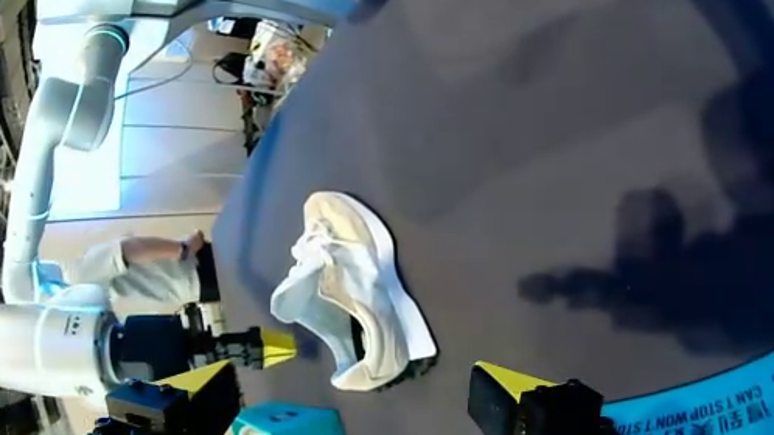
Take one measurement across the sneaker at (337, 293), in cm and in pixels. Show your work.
Actual size ≈ 15.8 cm
Edge pixels: (277, 319), (396, 270)
Size in the image = sqrt((396 - 277)^2 + (319 - 270)^2) = 129 px
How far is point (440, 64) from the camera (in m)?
0.342
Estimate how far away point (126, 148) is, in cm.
204.1
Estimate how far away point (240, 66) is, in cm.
249.6
